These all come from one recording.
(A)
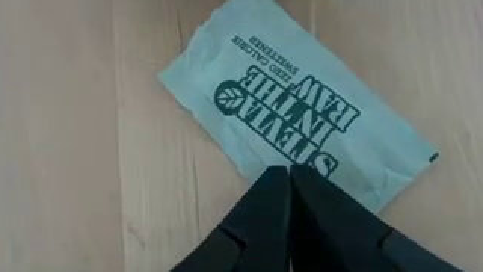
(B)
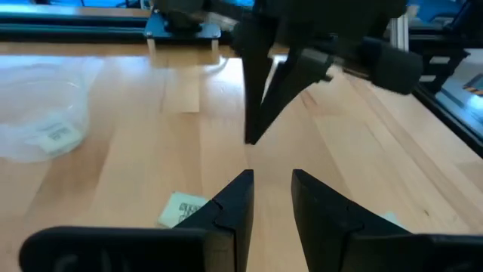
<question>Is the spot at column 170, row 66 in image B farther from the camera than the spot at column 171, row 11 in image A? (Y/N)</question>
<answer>Y.</answer>
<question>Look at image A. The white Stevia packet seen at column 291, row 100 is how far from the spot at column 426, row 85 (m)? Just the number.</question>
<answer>0.032</answer>
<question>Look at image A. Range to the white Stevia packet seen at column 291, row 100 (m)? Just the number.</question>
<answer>0.115</answer>
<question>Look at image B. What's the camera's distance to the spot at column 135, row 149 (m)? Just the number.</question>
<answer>0.259</answer>
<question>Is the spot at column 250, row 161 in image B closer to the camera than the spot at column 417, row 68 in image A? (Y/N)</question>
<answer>N.</answer>
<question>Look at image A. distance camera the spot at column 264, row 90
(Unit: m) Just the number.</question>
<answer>0.117</answer>
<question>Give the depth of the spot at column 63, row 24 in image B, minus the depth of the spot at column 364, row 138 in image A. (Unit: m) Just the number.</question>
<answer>0.309</answer>
